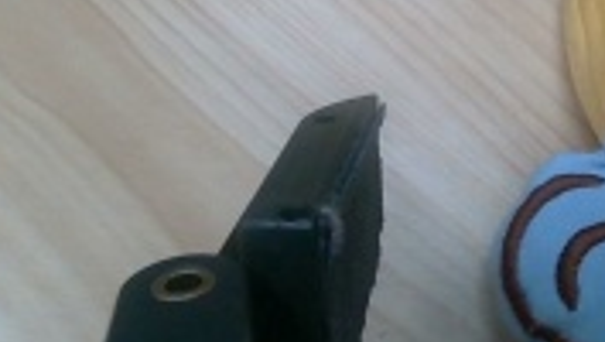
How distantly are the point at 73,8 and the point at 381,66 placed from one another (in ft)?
0.219

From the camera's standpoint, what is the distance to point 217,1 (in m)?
0.170

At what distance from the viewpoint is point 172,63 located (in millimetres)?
162

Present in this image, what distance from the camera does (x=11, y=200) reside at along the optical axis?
0.484 feet

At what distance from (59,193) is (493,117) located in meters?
0.085

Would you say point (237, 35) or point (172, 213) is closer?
point (172, 213)

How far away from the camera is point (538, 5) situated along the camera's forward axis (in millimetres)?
169

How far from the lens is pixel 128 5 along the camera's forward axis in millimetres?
170

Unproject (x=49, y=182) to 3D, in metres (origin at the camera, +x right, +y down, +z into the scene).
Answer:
(-0.045, 0.002, 0.149)

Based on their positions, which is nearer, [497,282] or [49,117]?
[497,282]

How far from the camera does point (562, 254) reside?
127mm

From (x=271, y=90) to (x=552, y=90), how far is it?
61mm

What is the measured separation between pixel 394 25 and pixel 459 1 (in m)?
0.018

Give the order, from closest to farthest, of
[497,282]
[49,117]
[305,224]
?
[305,224] → [497,282] → [49,117]

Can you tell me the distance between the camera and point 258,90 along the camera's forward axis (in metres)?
0.158

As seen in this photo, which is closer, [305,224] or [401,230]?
[305,224]

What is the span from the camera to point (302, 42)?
0.164 m

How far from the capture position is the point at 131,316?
0.225ft

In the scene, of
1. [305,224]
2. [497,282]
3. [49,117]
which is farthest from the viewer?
[49,117]

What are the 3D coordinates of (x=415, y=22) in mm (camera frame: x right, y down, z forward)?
(26, -34, 167)

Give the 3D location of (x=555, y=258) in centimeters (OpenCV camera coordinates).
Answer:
(4.5, 1.6, 12.7)

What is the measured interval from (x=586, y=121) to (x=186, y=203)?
8.4 centimetres
